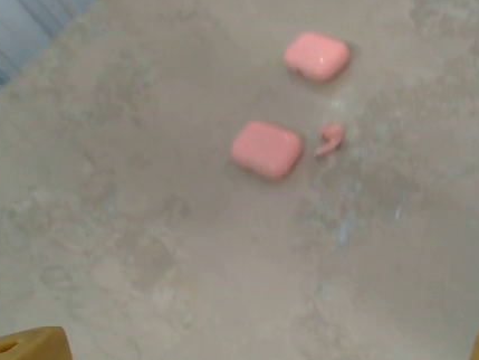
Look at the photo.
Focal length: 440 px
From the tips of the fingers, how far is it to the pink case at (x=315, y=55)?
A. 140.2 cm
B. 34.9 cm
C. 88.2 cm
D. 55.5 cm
B
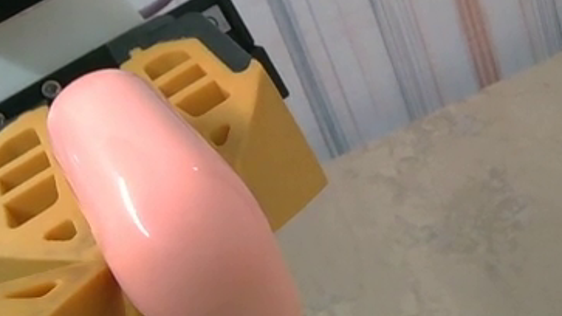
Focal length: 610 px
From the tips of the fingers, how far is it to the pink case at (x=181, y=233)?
3.0 cm
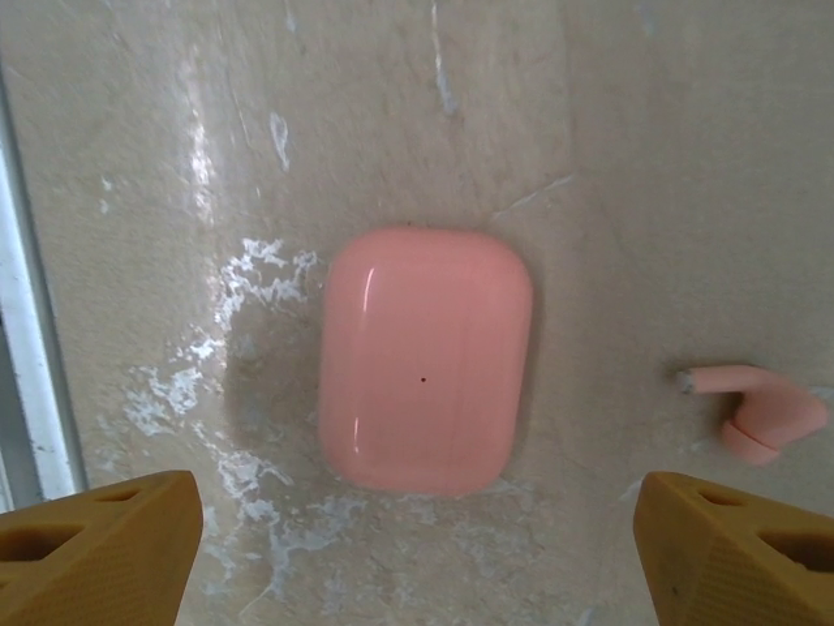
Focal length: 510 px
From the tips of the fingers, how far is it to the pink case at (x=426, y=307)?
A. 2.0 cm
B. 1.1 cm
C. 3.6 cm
C
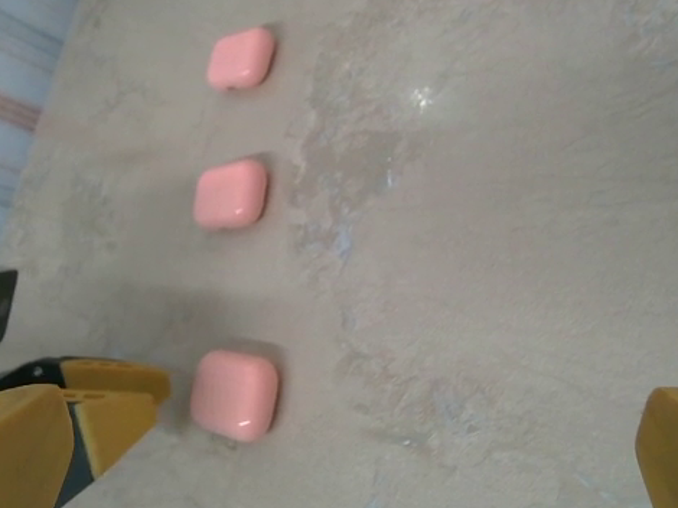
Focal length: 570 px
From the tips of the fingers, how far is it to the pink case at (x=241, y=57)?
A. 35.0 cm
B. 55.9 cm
A
